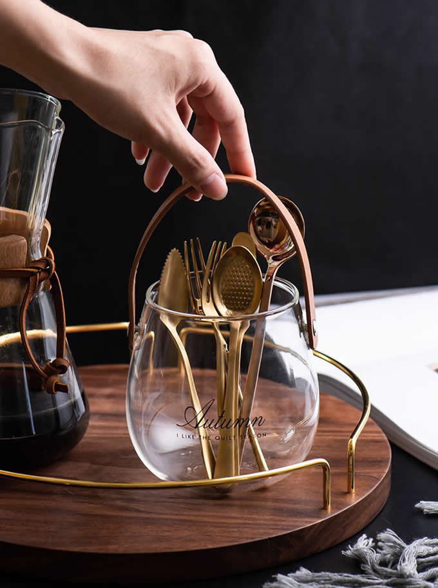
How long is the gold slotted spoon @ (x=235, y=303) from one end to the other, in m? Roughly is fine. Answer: Approximately 0.13 metres
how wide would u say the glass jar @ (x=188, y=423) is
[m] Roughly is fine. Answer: Approximately 0.11 metres
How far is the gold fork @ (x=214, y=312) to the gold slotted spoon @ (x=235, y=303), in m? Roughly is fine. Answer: Approximately 0.02 metres
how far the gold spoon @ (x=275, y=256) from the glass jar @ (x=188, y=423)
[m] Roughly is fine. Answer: Approximately 0.11 metres
